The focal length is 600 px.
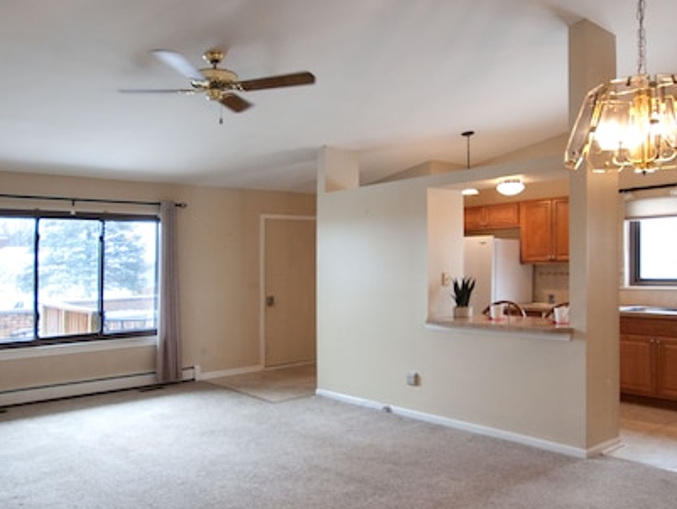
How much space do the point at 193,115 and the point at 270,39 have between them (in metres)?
1.43

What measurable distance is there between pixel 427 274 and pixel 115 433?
3.00m

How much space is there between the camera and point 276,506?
333 cm

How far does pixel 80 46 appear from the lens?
3.64 metres

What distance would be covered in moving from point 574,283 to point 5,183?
17.4 feet

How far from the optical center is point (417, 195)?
17.9 feet

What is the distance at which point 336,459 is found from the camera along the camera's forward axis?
418cm

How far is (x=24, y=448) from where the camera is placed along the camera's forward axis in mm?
4335

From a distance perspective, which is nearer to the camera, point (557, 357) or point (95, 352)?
point (557, 357)

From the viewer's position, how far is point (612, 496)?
3566 millimetres

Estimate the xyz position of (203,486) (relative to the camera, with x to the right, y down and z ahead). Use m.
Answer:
(-0.84, 1.44, 3.61)

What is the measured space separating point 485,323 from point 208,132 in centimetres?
297

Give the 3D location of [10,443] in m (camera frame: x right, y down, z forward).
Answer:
(-2.58, 1.49, 4.46)

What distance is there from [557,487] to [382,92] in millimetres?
3235

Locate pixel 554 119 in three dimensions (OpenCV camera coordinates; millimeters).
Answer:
(2236, -1403, 6457)

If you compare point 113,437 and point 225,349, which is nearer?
point 113,437

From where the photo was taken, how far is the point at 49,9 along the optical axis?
3201 millimetres

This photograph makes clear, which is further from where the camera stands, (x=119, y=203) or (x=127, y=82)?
(x=119, y=203)

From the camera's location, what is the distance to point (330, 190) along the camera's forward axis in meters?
6.31

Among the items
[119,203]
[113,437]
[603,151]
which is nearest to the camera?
[603,151]

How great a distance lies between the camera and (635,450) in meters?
4.50

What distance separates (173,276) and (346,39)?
3784 millimetres

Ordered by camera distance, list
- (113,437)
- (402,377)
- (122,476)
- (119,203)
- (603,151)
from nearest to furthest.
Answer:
(603,151) < (122,476) < (113,437) < (402,377) < (119,203)
